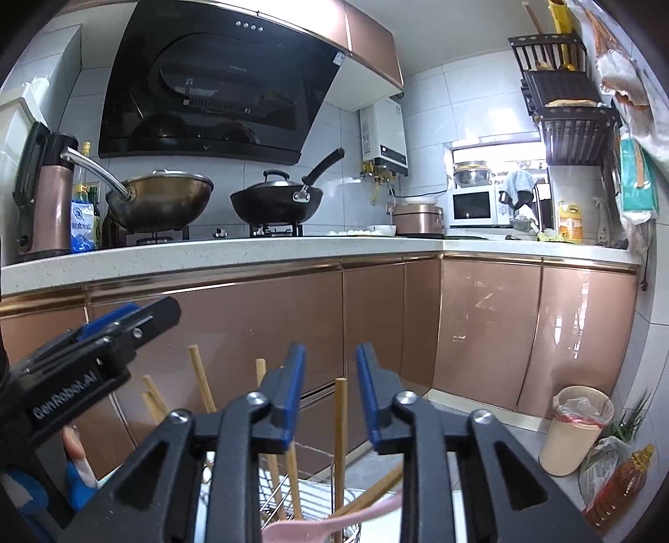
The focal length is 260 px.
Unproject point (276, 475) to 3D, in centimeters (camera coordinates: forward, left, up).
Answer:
(17.9, 4.9, -17.4)

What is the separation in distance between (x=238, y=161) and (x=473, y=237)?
1.30 m

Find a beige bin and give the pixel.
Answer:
[577, 430]

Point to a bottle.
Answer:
(618,480)

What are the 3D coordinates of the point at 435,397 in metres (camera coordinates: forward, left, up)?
(1.116, -0.526, -0.582)

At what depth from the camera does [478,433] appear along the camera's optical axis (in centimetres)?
6.1

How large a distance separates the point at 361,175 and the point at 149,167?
1.18 m

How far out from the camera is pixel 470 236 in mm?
1343

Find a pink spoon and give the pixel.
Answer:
(325,530)

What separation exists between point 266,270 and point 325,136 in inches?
43.53

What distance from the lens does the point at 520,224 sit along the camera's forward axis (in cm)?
109.0

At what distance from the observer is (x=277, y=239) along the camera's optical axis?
0.50 m

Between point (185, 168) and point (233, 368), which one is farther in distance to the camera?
point (185, 168)

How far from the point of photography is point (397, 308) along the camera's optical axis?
82.9 centimetres

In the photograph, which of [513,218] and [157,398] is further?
[513,218]

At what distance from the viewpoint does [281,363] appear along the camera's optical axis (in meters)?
0.54

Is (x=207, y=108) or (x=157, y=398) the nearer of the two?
(x=157, y=398)

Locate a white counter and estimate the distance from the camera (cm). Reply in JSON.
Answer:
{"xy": [209, 251], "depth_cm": 41.2}

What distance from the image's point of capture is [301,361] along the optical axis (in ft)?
0.36

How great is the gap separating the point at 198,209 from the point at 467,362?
1.17 metres

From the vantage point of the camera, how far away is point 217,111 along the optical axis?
722 mm
